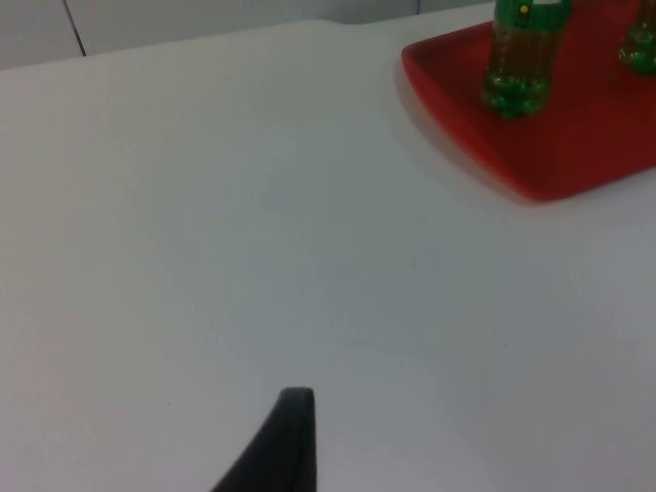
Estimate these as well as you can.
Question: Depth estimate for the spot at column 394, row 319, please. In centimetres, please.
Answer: 47.0

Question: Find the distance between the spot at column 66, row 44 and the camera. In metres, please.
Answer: 0.692

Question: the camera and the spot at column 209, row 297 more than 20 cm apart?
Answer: yes

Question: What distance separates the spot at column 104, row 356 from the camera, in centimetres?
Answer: 45.4

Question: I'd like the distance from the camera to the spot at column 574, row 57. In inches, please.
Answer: 26.8

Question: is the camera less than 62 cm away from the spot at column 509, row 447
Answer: yes

